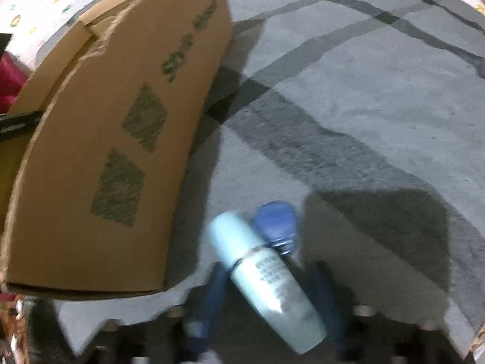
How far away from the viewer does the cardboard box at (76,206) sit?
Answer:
71 mm
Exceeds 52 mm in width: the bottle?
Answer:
nope
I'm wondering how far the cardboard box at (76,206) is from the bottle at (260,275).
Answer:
89 mm
